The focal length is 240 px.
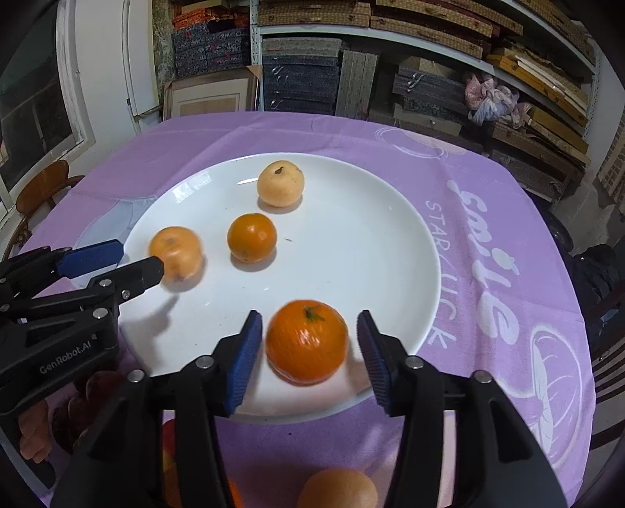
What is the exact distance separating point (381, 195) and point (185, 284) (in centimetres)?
19.4

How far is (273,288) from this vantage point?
0.177 metres

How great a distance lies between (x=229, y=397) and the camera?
0.207ft

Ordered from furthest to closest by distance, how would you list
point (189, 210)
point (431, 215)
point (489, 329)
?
point (431, 215)
point (189, 210)
point (489, 329)

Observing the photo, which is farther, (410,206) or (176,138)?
(176,138)

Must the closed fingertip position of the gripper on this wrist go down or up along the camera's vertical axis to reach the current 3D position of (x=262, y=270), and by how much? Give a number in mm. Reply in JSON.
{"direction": "up", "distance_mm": 26}

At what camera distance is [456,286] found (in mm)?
186

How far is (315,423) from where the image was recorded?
121 millimetres

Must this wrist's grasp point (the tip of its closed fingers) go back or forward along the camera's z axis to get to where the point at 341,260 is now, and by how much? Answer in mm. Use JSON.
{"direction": "forward", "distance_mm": 66}

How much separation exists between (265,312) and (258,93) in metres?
1.217

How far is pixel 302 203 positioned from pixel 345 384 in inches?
6.93

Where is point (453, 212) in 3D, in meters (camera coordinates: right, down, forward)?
(0.179, -0.056, 0.255)

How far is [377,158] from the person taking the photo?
13.34 inches

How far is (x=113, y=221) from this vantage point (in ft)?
0.781

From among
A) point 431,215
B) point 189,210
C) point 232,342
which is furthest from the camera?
point 431,215

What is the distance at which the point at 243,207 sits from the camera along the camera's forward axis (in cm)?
23.6

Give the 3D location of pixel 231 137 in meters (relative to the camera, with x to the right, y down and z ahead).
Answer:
(-0.140, -0.218, 0.381)

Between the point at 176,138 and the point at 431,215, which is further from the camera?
the point at 176,138

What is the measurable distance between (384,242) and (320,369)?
130 mm

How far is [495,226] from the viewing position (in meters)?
0.251

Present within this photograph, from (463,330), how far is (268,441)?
0.545 feet

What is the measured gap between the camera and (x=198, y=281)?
178 millimetres

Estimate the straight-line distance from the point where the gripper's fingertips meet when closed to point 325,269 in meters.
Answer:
0.067

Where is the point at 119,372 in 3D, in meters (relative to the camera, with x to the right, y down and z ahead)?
(-0.145, 0.089, 0.125)

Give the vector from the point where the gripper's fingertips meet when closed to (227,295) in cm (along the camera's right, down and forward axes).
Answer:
(-6.1, -0.8, 4.2)

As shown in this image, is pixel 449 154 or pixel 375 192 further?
pixel 449 154

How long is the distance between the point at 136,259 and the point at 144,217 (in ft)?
0.157
